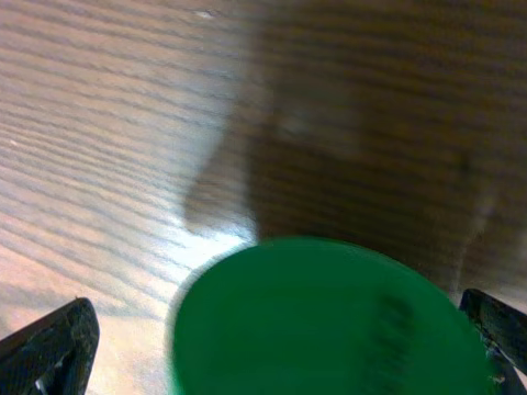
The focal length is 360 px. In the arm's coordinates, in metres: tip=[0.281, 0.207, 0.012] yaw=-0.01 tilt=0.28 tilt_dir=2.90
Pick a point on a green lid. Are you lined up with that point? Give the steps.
Green lid: at (311, 318)
Spot straight below the gripper: (289, 279)
Error right in the picture ≈ 0.013 m
Error up in the picture ≈ 0.015 m, after correcting for the viewing angle (in raw pixels, the point is below the landing spot)
Picture right, in the arm's axes = (cos(yaw), sin(yaw)) = (cos(-0.01), sin(-0.01)) = (1.000, -0.010)
Picture up, in the arm's axes = (-sin(yaw), cos(yaw)) = (0.010, 1.000)
Move = error right × picture right + error up × picture up = 0.013 × (1.000, -0.010) + 0.015 × (0.010, 1.000) = (0.013, 0.015) m
Target = tip + move = (0.281, 0.207) + (0.013, 0.015) = (0.294, 0.222) m
Length of the move = √(0.013² + 0.015²) = 0.01985 m
Lined up (within 0.02 m)? 0.01985 < 0.02, so yes
